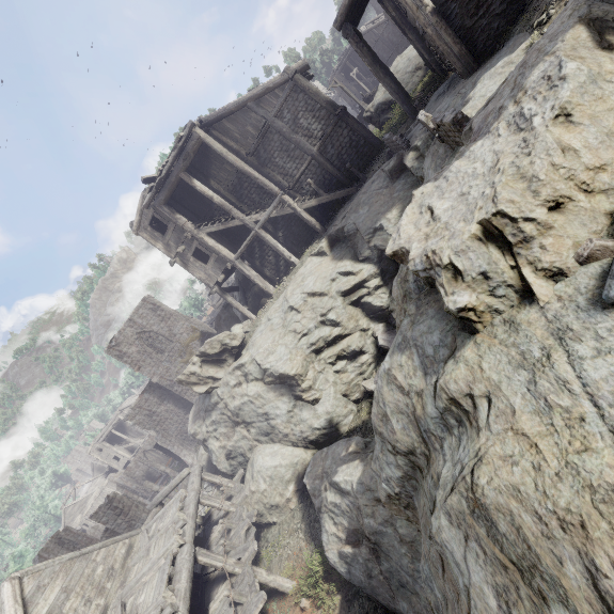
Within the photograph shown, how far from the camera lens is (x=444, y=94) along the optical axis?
13.7 meters

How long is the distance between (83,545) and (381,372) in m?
35.8

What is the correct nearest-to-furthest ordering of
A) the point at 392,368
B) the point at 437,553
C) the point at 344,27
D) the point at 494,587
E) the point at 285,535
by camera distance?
the point at 494,587 < the point at 437,553 < the point at 392,368 < the point at 285,535 < the point at 344,27

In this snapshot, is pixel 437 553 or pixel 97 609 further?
pixel 97 609

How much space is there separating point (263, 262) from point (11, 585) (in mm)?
17557

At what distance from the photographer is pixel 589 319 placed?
2111 mm

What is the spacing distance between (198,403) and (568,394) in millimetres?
21562

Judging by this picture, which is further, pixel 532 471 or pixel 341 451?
pixel 341 451

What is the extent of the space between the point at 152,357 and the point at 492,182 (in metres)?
32.5

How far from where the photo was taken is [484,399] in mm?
2477

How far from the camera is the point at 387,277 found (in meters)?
15.6

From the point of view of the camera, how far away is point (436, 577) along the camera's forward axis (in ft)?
9.56

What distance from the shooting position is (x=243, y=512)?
15.5 m

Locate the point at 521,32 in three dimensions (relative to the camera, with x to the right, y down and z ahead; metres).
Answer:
(5.80, -7.39, 9.30)

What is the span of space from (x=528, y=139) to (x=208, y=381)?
17777 mm

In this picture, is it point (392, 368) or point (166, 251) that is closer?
point (392, 368)

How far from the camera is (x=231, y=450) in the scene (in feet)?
60.7

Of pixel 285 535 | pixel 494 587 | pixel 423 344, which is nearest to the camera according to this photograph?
pixel 494 587

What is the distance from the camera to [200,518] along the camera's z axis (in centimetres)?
1788

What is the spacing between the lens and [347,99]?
5911cm

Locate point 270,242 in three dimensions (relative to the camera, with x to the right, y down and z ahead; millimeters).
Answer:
(-2025, -3584, 19555)

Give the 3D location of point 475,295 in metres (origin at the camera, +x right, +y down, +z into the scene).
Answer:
(1.41, -0.09, 2.81)

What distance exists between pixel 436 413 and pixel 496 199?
1.91 metres
